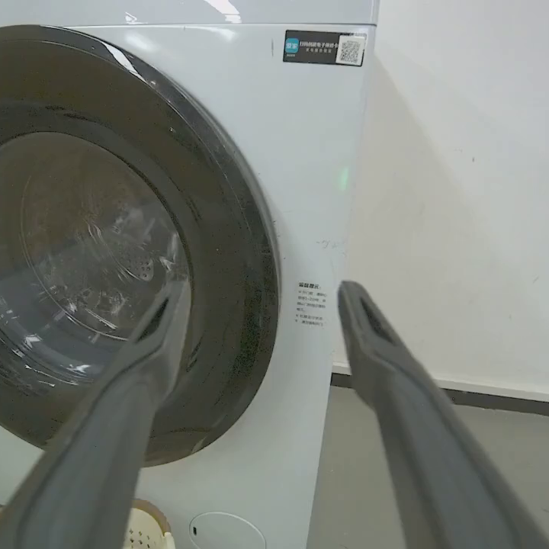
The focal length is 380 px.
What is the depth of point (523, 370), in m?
0.896
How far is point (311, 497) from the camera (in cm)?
47.4
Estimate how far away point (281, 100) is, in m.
0.326
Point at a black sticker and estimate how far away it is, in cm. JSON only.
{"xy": [324, 48], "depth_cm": 30.6}
